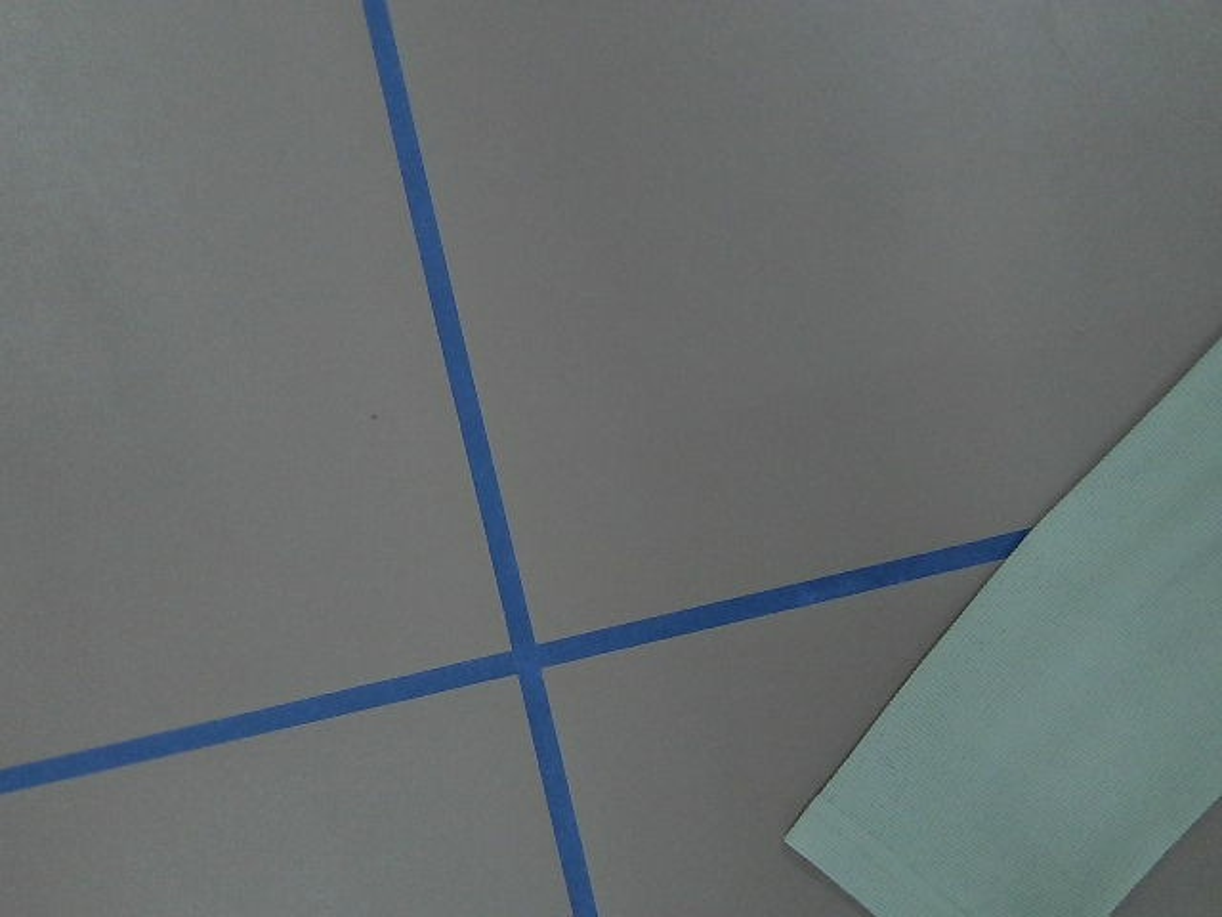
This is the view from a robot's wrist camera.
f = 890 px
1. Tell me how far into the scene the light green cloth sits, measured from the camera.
36.3 cm
